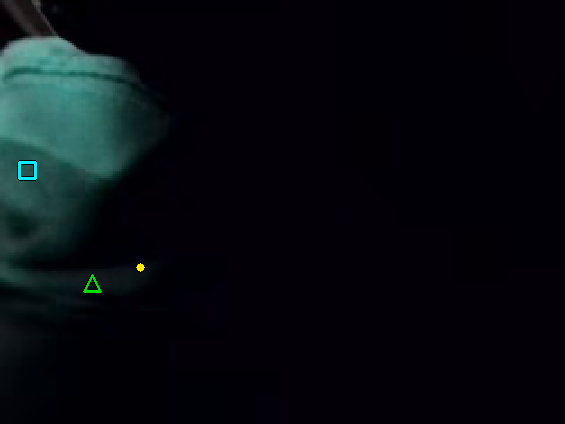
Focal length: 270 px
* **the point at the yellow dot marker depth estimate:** 8 cm
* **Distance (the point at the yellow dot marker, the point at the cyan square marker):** 4 cm
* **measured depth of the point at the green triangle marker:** 7 cm
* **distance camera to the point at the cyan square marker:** 7 cm
